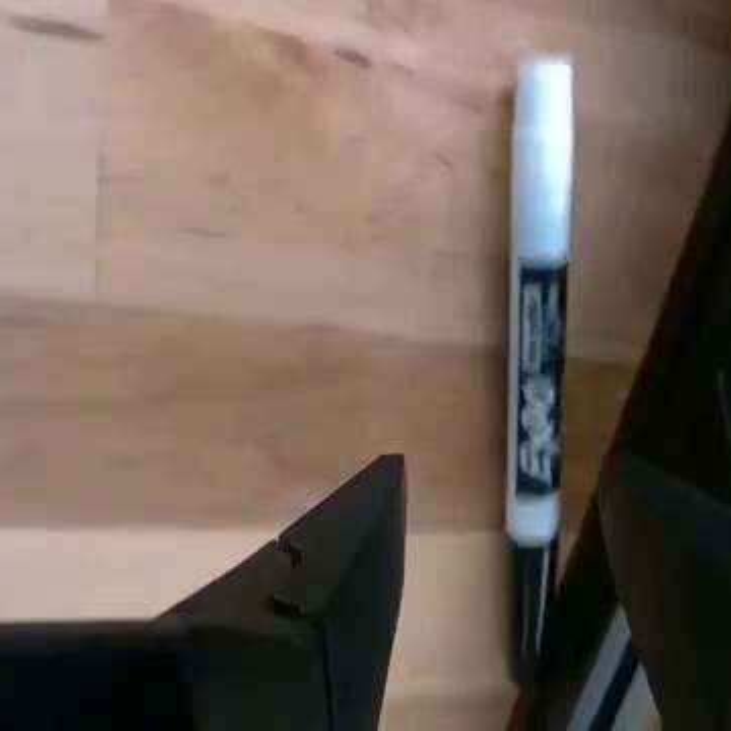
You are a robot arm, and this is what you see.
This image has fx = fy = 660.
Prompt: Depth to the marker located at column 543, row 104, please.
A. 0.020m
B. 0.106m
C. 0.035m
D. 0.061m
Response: B.

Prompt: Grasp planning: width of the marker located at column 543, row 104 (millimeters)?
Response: 10mm

